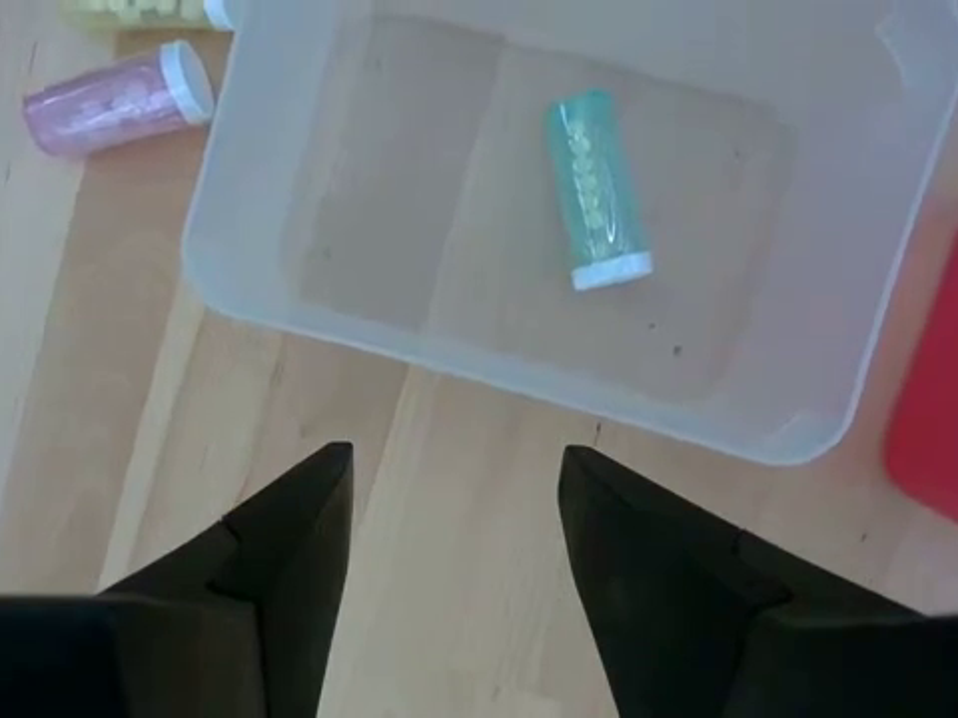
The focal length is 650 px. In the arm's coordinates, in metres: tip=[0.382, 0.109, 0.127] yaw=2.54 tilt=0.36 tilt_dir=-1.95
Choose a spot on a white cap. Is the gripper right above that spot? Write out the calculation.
White cap: at (184, 72)
Going straight down, the gripper lands at: (459, 418)
Error right in the image ~ -0.094 m
Error up in the image ~ 0.122 m
Image right, in the arm's axes = (cos(yaw), sin(yaw)) = (cos(2.54), sin(2.54)) = (-0.824, 0.566)
Image up, in the arm's axes = (-sin(yaw), cos(yaw)) = (-0.566, -0.824)
Move = error right * image right + error up * image up = -0.094 * (-0.824, 0.566) + 0.122 * (-0.566, -0.824) = (0.008, -0.154) m
Target = tip + move = (0.382, 0.109) + (0.008, -0.154) = (0.390, -0.045) m
Length of the move = sqrt(0.008**2 + (-0.154)**2) = 0.154 m
Lined up (within 0.02 m)? 0.154 >= 0.02, so no
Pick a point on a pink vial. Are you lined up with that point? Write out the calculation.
Pink vial: at (144, 98)
Going straight down, the gripper lands at: (459, 418)
Error right in the image ~ -0.109 m
Error up in the image ~ 0.114 m
Image right, in the arm's axes = (cos(yaw), sin(yaw)) = (cos(2.54), sin(2.54)) = (-0.824, 0.566)
Image up, in the arm's axes = (-sin(yaw), cos(yaw)) = (-0.566, -0.824)
Move = error right * image right + error up * image up = -0.109 * (-0.824, 0.566) + 0.114 * (-0.566, -0.824) = (0.025, -0.156) m
Target = tip + move = (0.382, 0.109) + (0.025, -0.156) = (0.407, -0.047) m
Length of the move = sqrt(0.025**2 + (-0.156)**2) = 0.158 m
Lined up (within 0.02 m)? 0.158 >= 0.02, so no
